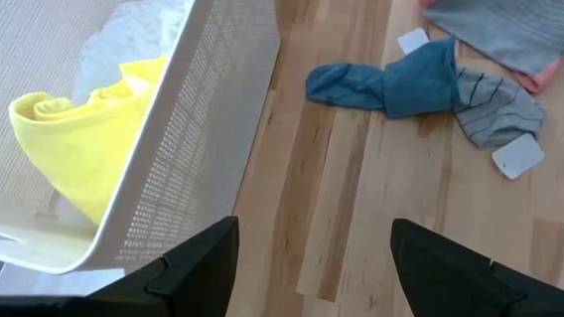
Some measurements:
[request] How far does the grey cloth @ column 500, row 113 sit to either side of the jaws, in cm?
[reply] 22.6 cm right.
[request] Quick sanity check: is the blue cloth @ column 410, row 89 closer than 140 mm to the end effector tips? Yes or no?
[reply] No.
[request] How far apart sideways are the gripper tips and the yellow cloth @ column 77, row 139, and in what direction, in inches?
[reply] 7.5 in left.
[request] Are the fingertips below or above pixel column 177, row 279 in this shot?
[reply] Above.
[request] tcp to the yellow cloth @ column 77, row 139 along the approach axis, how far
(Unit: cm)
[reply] 17.3 cm.
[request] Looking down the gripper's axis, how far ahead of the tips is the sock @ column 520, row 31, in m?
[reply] 0.326 m.
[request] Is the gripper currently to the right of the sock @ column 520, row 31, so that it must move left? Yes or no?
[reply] No.
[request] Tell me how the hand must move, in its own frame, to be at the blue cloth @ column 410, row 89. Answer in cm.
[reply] 13.2 cm right, 2.9 cm up and 28.6 cm forward.
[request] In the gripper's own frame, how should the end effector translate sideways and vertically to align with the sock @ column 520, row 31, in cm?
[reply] 27.2 cm right and 9.5 cm up.
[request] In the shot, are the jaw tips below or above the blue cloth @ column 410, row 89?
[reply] Below.
